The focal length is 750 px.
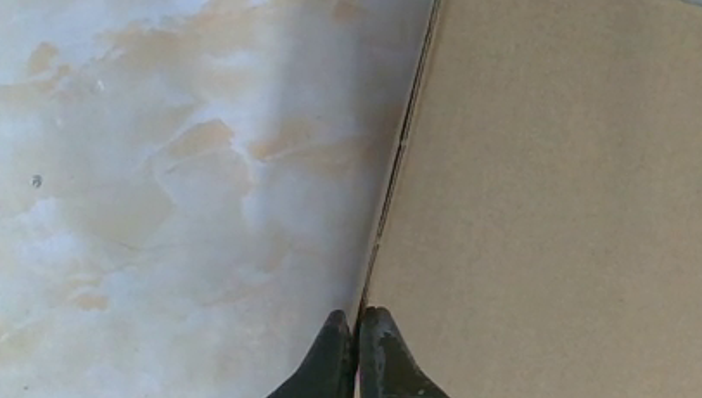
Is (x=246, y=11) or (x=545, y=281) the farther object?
(x=545, y=281)

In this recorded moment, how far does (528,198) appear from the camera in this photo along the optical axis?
0.583 feet

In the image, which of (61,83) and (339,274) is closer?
(61,83)

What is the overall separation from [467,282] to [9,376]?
0.359 ft

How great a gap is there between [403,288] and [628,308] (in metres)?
0.060

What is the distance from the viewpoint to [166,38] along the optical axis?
15.8 centimetres

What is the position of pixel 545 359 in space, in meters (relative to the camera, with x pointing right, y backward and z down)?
(0.050, -0.189, 0.041)

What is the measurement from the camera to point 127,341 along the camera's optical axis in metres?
0.174

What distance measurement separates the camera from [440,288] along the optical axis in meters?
0.180

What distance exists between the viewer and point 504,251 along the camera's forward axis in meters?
0.180

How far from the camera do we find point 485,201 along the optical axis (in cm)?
17.6

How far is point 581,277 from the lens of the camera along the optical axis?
18.5cm

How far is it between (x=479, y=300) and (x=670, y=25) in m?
0.078

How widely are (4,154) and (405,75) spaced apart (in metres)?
0.088

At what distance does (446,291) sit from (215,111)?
6.9 centimetres

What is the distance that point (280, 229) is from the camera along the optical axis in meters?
0.173

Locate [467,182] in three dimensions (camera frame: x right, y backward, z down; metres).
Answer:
(0.027, -0.175, -0.004)

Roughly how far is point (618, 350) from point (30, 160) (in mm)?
149

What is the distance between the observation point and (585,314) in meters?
0.187

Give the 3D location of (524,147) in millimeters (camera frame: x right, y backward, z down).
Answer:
(41, -175, -12)
